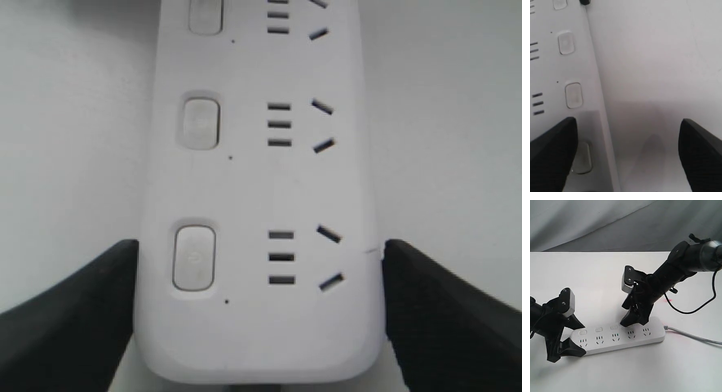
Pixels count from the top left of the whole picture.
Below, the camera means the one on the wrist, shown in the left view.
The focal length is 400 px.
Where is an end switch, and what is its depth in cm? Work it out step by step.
Location: (194, 256)
Edge pixels: (193, 291), (195, 226)
Apparent size = √((195 − 193)² + (291 − 226)²) = 65 px
Physical size ≈ 1.8 cm
Distance = focal length × physical size / apparent size = 400 × 1.8 / 65 = 11.1 cm
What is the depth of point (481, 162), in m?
0.16
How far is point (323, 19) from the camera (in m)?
0.14
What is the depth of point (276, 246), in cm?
11.5
